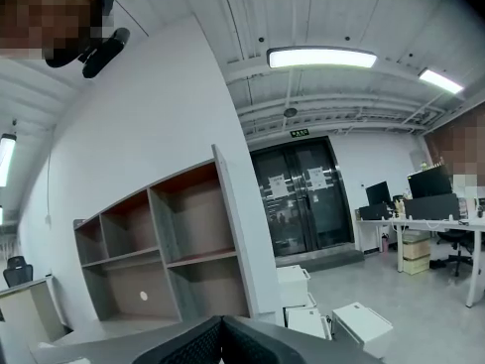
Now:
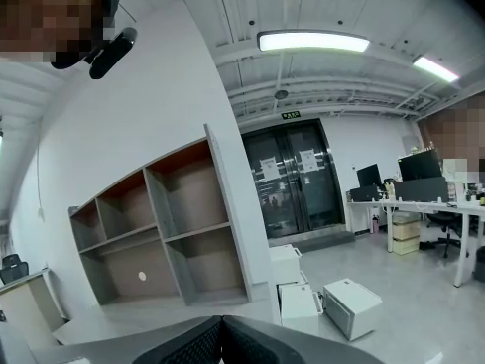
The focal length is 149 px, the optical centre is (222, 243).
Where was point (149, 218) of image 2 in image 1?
[152, 240]
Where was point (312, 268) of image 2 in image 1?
[321, 289]
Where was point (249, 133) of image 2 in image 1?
[258, 150]
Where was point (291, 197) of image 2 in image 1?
[299, 214]
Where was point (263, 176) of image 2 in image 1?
[271, 193]
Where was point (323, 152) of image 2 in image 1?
[332, 169]
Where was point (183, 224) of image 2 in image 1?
[188, 247]
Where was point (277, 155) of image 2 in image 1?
[285, 172]
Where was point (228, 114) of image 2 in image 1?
[237, 133]
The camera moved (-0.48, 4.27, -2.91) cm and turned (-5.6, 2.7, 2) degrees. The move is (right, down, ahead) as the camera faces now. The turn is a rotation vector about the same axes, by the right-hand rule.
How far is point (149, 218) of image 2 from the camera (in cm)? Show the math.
Same point in image 1: (152, 240)
Lens distortion: too large to triangulate
Depth by eye: about 64.1 cm
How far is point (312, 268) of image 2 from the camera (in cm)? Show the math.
Same point in image 1: (321, 289)
Lens distortion: too large to triangulate
Depth by eye: about 203.4 cm
